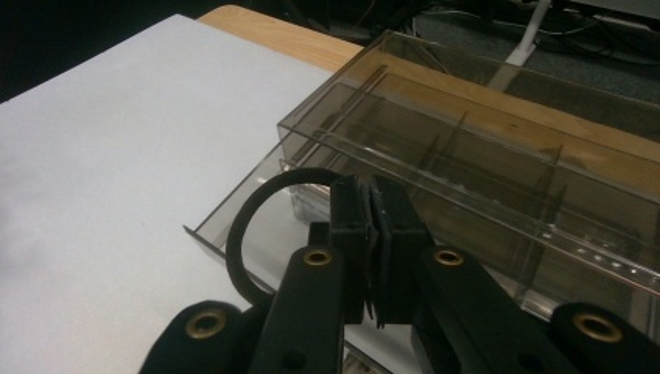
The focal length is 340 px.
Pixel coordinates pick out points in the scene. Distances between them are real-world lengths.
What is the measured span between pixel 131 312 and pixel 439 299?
24.8cm

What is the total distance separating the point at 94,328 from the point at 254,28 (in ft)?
1.479

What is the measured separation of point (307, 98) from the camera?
0.685 ft

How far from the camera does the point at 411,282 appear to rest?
79 millimetres

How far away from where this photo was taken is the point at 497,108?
24.3cm

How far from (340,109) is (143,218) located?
19.2 centimetres

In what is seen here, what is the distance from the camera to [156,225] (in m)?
0.284

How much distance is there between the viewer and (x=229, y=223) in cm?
18.7

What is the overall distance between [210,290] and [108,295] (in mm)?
76

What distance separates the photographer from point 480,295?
0.199ft

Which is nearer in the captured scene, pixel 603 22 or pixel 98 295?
pixel 98 295

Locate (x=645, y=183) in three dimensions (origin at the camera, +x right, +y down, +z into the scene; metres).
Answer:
(0.196, -0.002, 0.209)

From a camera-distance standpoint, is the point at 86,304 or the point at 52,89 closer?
the point at 86,304

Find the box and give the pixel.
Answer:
(484, 148)

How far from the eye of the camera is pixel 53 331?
0.232m

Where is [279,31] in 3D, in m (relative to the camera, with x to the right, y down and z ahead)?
(-0.076, -0.235, 0.513)

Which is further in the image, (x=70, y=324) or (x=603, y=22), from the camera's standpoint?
(x=603, y=22)

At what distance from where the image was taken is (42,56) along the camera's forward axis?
0.483 m

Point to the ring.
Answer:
(242, 234)
